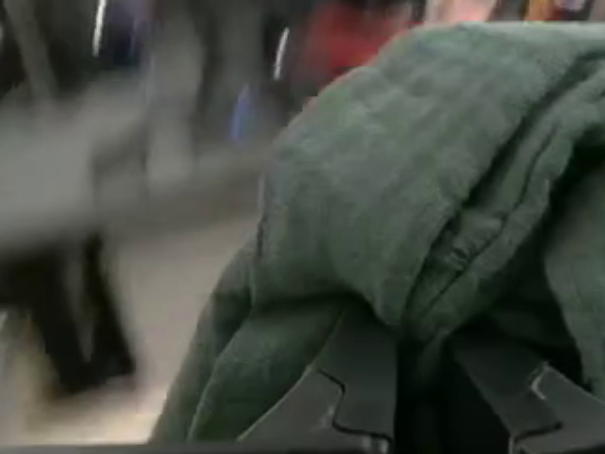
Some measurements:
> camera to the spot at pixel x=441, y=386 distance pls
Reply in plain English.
Approximately 8.4cm.
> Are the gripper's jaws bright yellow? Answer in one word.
No
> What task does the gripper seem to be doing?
It seems to be picking up or moving a piece of cloth.
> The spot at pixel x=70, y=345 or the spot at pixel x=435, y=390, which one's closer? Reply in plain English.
The closer one is the spot at pixel x=435, y=390.
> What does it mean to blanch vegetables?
Boil briefly, then cool in ice water
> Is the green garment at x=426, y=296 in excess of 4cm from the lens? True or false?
true
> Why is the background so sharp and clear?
The background isn't sharp; it's quite blurry.
